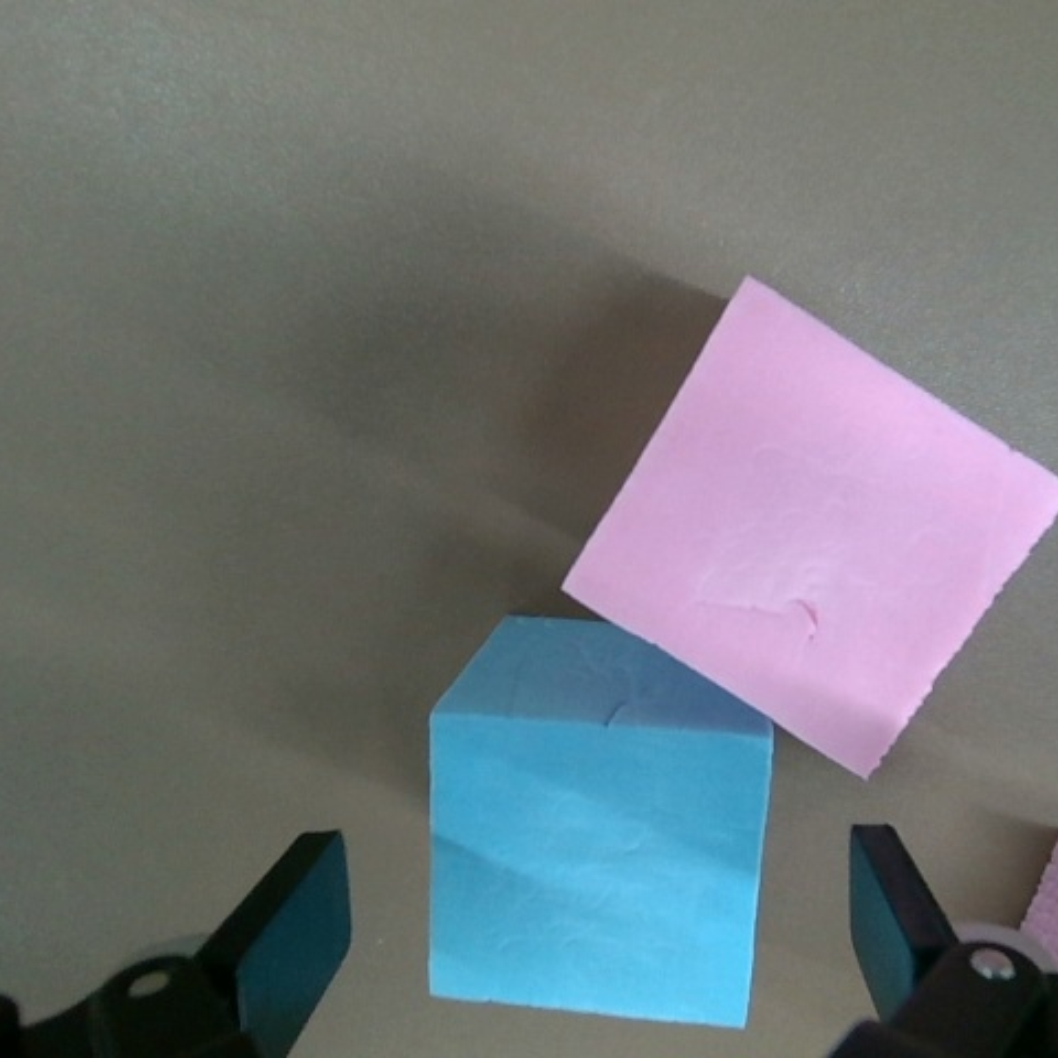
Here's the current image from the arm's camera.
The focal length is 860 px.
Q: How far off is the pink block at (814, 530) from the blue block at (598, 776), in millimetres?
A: approx. 58 millimetres
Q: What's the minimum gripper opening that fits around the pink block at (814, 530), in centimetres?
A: approx. 6.0 centimetres
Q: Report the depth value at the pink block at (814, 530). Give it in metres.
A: approx. 0.138 metres
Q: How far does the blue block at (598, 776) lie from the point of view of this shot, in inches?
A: approx. 6.0 inches
